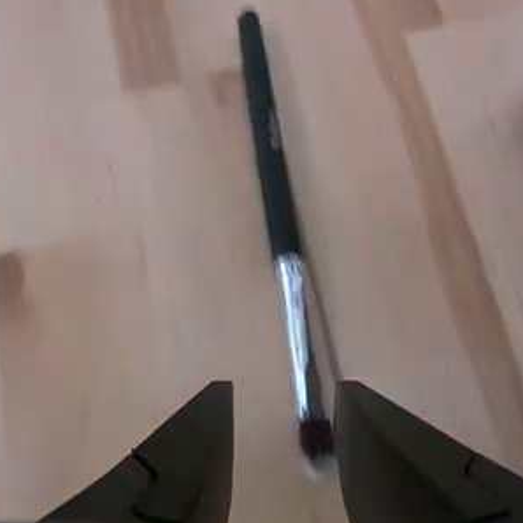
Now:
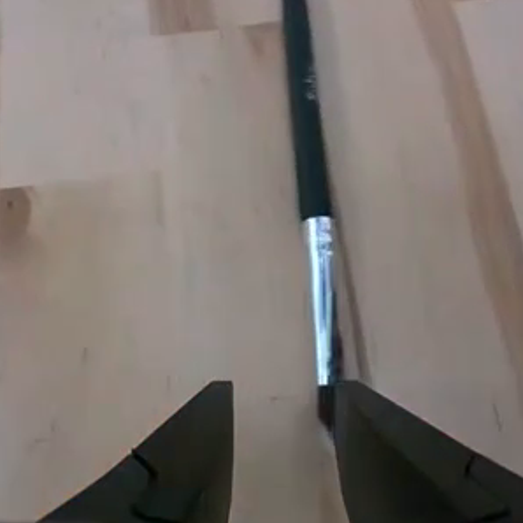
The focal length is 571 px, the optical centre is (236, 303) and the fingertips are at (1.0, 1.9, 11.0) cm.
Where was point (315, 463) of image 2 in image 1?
[301, 486]
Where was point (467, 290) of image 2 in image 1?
[433, 313]
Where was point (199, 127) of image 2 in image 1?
[172, 179]
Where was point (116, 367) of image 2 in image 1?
[112, 413]
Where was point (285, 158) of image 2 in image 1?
[254, 203]
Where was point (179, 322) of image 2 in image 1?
[167, 366]
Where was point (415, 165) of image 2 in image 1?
[376, 196]
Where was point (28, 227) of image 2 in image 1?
[23, 291]
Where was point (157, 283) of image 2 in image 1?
[144, 332]
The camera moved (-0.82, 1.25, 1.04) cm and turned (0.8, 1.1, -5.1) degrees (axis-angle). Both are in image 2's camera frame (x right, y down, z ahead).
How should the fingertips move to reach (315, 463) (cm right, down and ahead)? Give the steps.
In image 1: (301, 486)
Lens distortion: small
Corrected for the turn = (301, 486) rotated by (-0.8, -1.1, 5.1) degrees = (273, 499)
Disparity in x = 273 − 315 = -42 px
Pixels from centre = 273 − 236 = 37 px
Depth = (focal length × move right − pixels from centre × move ahead) ÷ disparity = (571 × (-0.82) − 37 × 1.04) ÷ (-42) = (-468.22 − 38.48) ÷ (-42) = -506.7 ÷ (-42) = 12.1 cm
Right of the camera = (x − centre x) × depth ÷ focal length = (315 − 236) × 12.1 ÷ 571 = 1.7 cm
Down from the camera = (y − centre y) × depth ÷ focal length = (463 − 303) × 12.1 ÷ 571 = 3.4 cm
From the fingertips = (right, down, depth) − fingertips = (1.7, 3.4, 12.1) − (1.0, 1.9, 11.0) = (0.7, 1.5, 1.1) cm
Would closing now pinch that exact spot? maybe
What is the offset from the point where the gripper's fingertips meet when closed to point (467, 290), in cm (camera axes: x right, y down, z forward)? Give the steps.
In image 1: (433, 313)
Lens distortion: small
Corrected for the turn = (433, 313) rotated by (-0.8, -1.1, 5.1) degrees = (419, 338)
Disparity in x = 419 − 467 = -48 px
Pixels from centre = 419 − 236 = 183 px
Depth = (focal length × move right − pixels from centre × move ahead) ÷ disparity = (571 × (-0.82) − 183 × 1.04) ÷ (-48) = (-468.22 − 190.32) ÷ (-48) = -658.54 ÷ (-48) = 13.7 cm
Right of the camera = (x − centre x) × depth ÷ focal length = (467 − 236) × 13.7 ÷ 571 = 5.5 cm
Down from the camera = (y − centre y) × depth ÷ focal length = (290 − 303) × 13.7 ÷ 571 = -0.3 cm
From the fingertips = (right, down, depth) − fingertips = (5.5, -0.3, 13.7) − (1.0, 1.9, 11.0) = (4.5, -2.2, 2.7) cm
Would closing now pinch that exact spot? no
